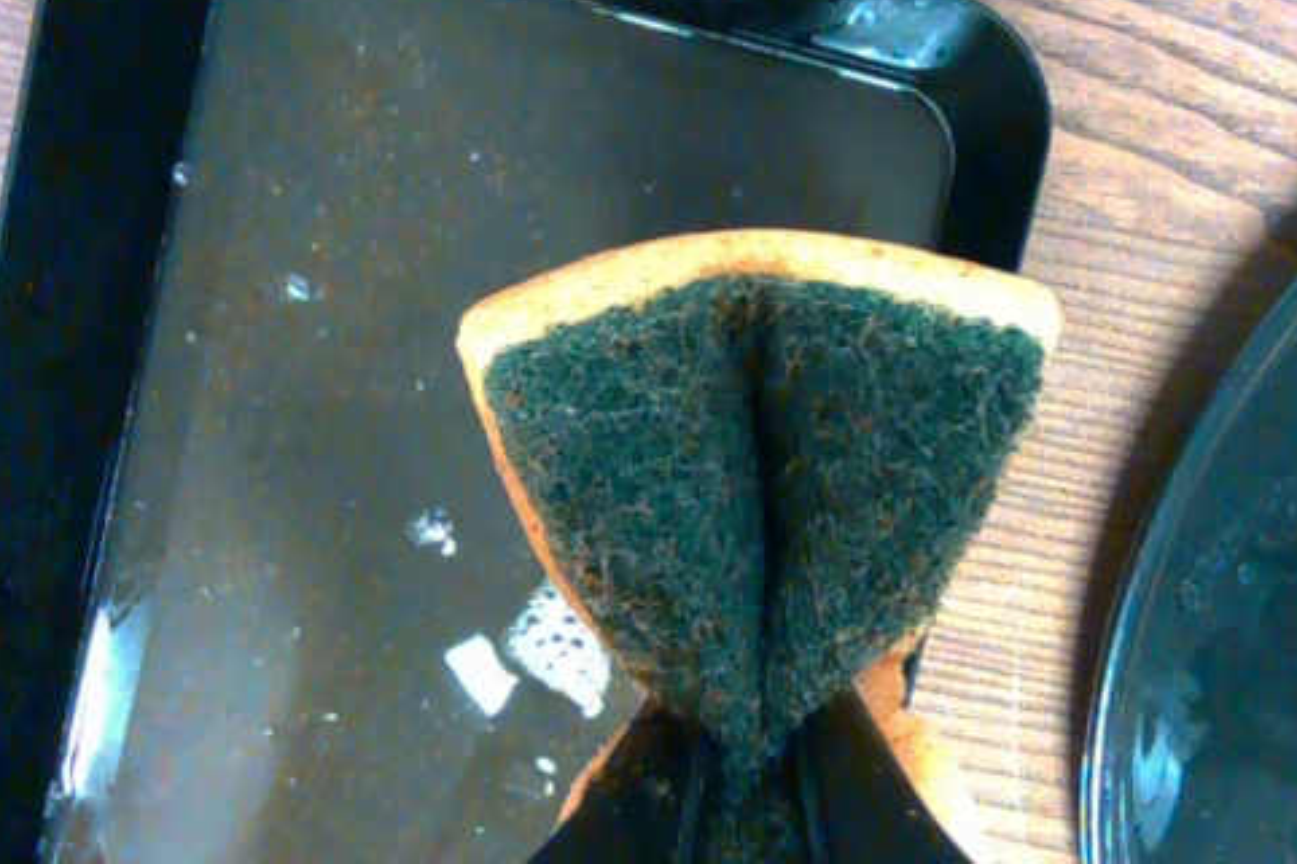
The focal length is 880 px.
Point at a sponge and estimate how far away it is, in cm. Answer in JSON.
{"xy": [757, 388], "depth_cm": 8.3}
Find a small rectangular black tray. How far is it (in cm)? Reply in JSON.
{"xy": [824, 33], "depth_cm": 19.3}
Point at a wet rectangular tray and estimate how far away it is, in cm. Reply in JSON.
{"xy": [386, 98], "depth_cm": 19.6}
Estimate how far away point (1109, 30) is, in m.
0.213
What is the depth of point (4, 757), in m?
0.181
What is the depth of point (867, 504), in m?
0.078
